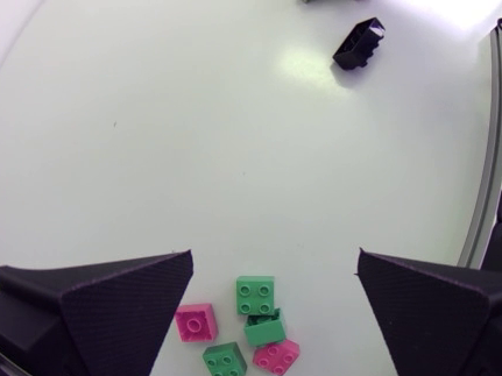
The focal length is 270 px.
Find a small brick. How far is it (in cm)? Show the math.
Position in the image: (254, 295)
Opposite edges: (235, 295), (273, 295)
Size in the image = 273 - 235 = 38 px
Actual size ≈ 3.1 cm
Depth = focal length · actual size / size in the image = 270 · 3.1 / 38 = 22.0 cm
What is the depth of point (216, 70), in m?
0.253
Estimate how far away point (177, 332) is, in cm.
22.4
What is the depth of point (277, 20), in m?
0.259
